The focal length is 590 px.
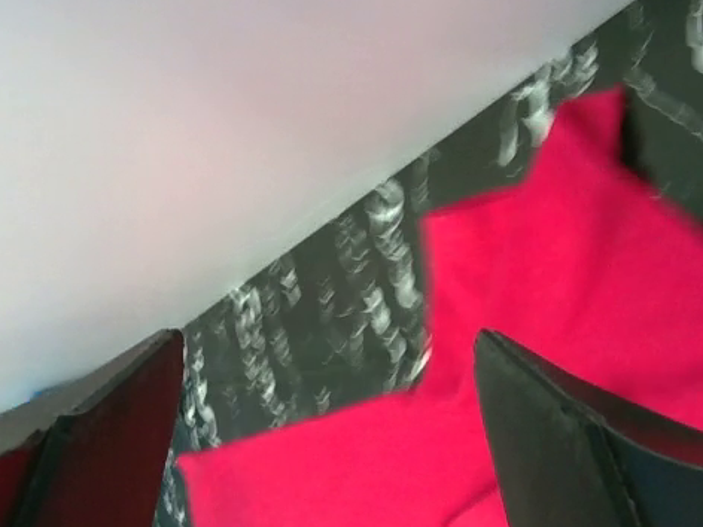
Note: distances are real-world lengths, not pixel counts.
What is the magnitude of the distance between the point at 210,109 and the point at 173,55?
1.77 inches

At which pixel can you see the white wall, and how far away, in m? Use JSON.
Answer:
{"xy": [224, 82], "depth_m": 0.255}

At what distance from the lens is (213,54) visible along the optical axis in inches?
9.24

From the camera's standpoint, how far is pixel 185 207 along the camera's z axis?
0.367 m

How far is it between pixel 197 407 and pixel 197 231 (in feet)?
1.043

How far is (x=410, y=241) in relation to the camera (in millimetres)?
399

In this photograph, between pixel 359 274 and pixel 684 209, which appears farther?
pixel 359 274

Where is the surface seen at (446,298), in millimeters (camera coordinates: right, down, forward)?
(60, 22, 372)

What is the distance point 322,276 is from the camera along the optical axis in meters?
0.474

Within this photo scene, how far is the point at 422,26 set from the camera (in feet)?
0.850

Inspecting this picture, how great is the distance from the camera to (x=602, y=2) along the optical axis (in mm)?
279

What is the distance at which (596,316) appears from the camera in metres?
0.297

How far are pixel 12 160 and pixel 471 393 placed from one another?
27.8cm

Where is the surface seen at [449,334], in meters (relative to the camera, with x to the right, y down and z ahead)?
(0.061, 0.045, 0.370)

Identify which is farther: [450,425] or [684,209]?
[450,425]

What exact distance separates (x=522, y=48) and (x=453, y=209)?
0.337ft

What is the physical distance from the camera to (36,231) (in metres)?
0.338

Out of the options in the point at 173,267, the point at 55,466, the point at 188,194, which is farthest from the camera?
the point at 173,267
